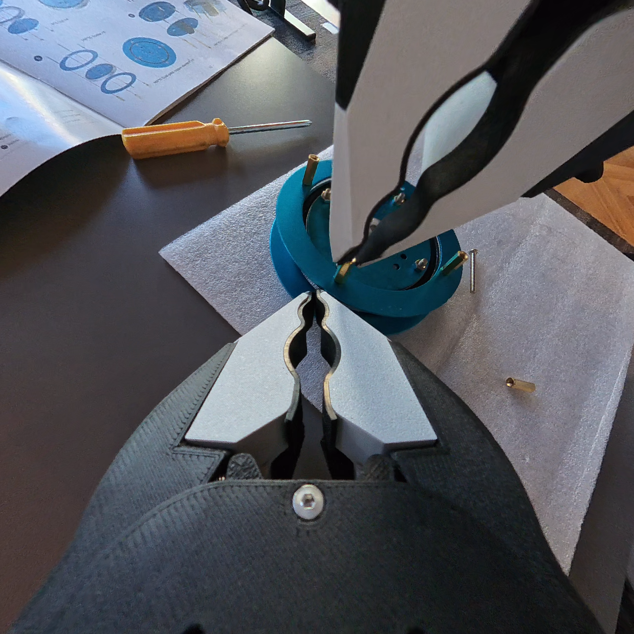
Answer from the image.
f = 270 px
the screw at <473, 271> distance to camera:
0.20 m.
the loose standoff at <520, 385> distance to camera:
0.17 m.
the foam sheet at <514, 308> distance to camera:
0.20 m.
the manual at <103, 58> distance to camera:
0.21 m.
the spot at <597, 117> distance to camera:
0.06 m.
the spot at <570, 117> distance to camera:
0.06 m.
